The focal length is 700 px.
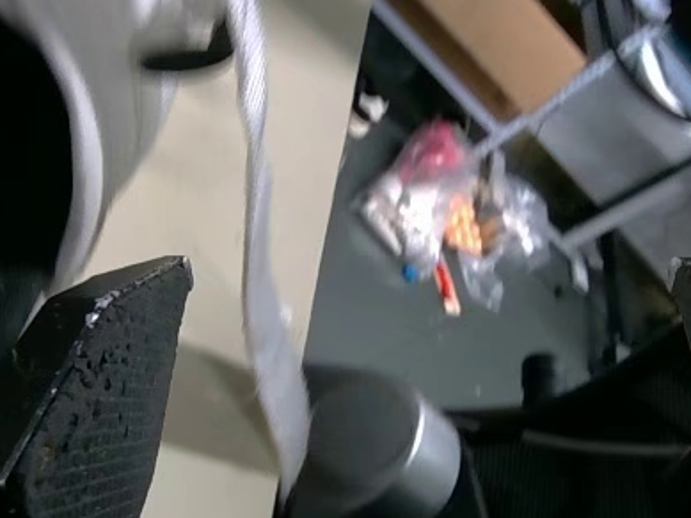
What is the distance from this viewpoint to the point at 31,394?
63mm

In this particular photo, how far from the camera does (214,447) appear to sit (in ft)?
0.511

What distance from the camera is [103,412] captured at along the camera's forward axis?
0.242 ft

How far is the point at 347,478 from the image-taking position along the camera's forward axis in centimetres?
35.5

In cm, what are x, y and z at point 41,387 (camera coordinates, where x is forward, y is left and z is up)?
(6.4, 2.8, -1.2)

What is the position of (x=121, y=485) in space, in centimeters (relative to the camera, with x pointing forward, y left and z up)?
(7.8, 2.5, -2.5)

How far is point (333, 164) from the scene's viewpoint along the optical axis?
25.0 cm

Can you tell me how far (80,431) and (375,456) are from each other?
303 mm

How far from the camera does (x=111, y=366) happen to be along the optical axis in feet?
0.249

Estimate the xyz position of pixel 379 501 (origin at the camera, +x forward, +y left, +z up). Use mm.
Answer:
(348, -17, -120)

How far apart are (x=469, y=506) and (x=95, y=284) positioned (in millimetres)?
324

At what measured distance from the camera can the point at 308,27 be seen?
0.287m

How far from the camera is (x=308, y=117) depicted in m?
0.253

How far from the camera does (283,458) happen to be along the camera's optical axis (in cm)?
16.7
